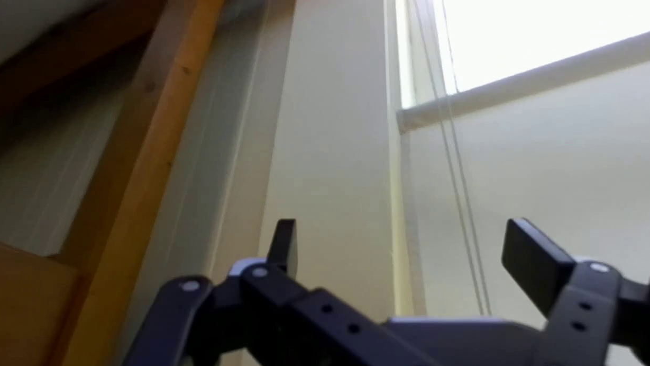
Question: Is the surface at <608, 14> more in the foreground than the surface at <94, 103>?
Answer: yes

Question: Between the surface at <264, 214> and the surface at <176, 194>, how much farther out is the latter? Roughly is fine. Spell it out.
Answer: thirteen centimetres

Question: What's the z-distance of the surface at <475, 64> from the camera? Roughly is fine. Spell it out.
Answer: forty-eight centimetres

